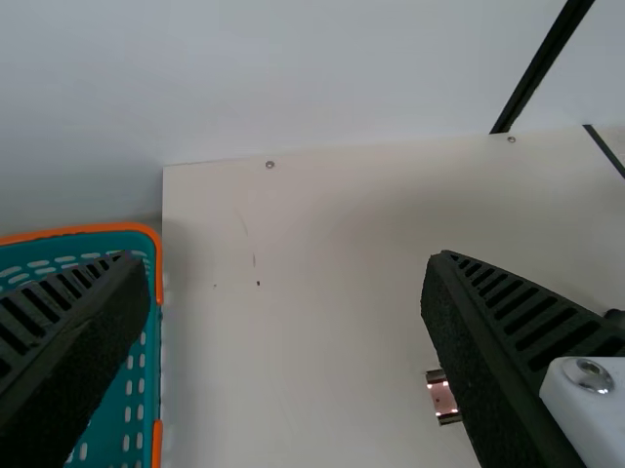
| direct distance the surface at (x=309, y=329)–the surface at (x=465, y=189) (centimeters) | 34.1 |
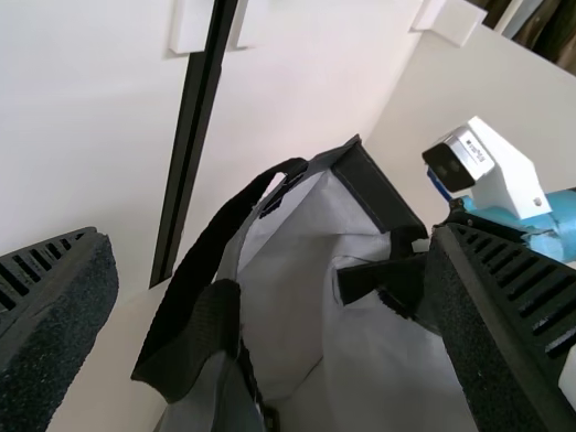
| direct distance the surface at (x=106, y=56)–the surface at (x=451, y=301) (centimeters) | 30.8 |
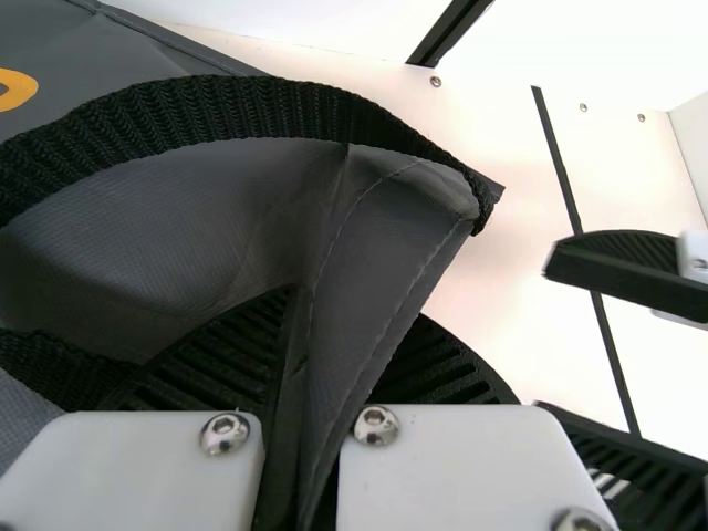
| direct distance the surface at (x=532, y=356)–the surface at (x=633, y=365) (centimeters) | 16.0 |
